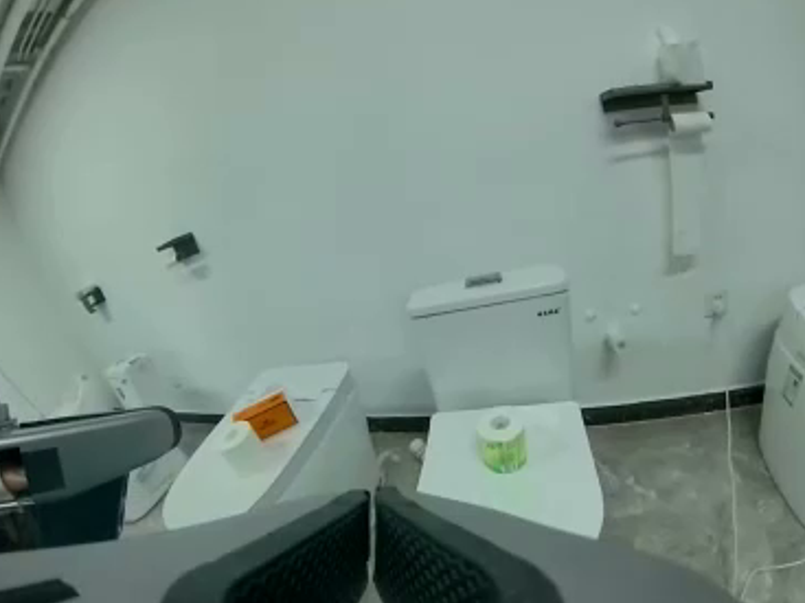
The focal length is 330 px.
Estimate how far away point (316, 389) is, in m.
1.020
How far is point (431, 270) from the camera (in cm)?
107.5
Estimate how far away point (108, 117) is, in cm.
120.7
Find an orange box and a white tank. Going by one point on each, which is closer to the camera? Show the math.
Orange box: pixel (270, 415), depth ≈ 85.7 cm
White tank: pixel (490, 334), depth ≈ 73.1 cm
Comparison: 73.1 < 85.7
Answer: white tank
